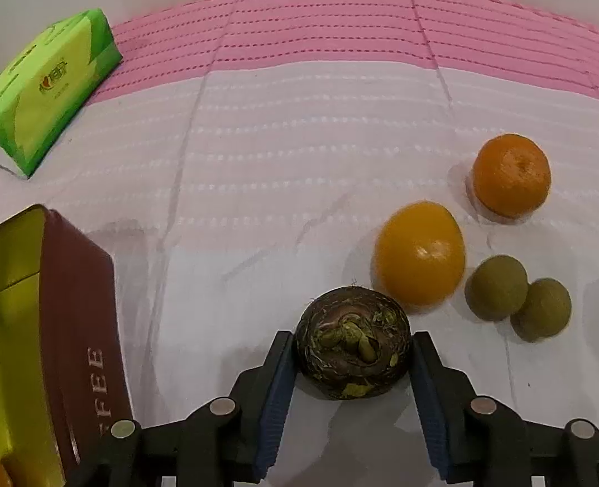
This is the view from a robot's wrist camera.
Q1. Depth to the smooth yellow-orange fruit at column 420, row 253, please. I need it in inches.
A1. 4.4 inches

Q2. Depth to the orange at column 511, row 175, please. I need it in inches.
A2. 4.9 inches

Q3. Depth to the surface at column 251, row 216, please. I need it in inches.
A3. 6.2 inches

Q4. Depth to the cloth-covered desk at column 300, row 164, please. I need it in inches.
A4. 6.6 inches

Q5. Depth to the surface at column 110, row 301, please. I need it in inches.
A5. 5.7 inches

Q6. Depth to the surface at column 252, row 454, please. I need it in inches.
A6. 2.6 inches

